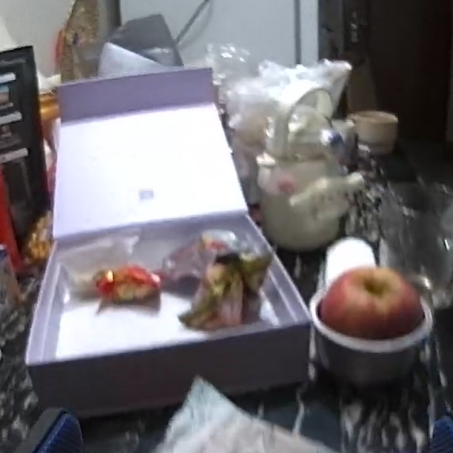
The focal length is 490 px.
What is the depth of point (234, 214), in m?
0.55
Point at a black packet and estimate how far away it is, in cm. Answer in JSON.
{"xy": [6, 108], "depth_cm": 53.9}
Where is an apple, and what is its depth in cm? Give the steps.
Position in the image: (372, 298)
Endpoints: (318, 303), (421, 303)
Size in the image = 421 - 318 = 103 px
Actual size ≈ 7.9 cm
Depth = focal length * actual size / size in the image = 490 * 7.9 / 103 = 37.6 cm
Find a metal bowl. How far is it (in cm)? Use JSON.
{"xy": [371, 361], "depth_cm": 35.0}
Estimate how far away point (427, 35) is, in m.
3.40
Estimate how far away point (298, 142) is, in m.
0.52
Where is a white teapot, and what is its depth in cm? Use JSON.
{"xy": [307, 195], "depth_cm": 52.2}
